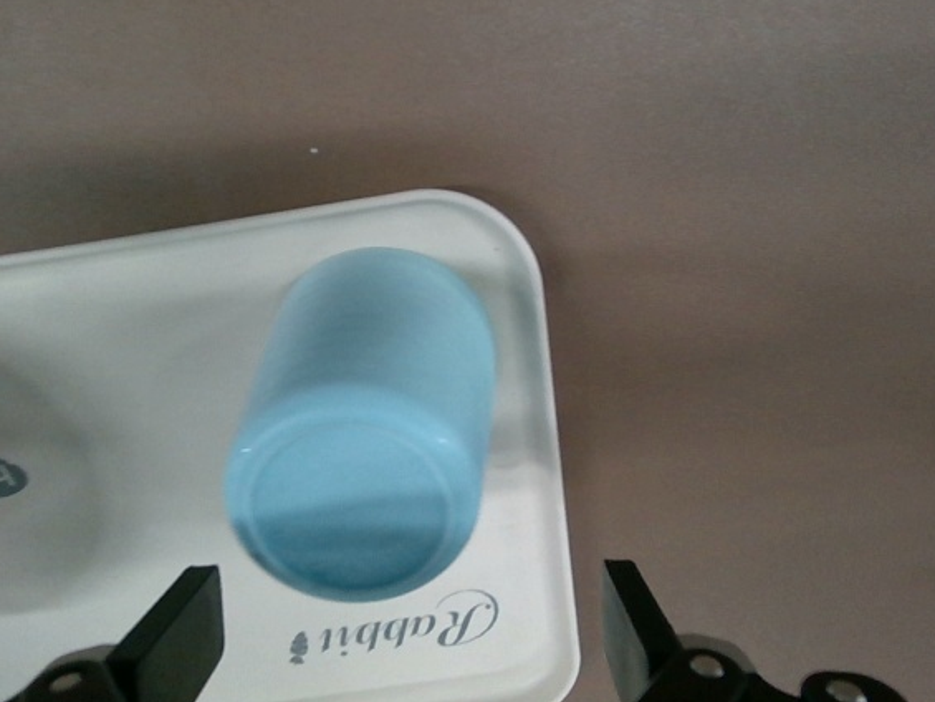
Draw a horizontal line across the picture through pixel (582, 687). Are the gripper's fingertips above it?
Yes.
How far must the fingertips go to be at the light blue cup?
56 mm.
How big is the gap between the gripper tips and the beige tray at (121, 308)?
127 mm.
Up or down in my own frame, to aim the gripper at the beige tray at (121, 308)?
Up.
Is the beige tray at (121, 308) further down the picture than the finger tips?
No.
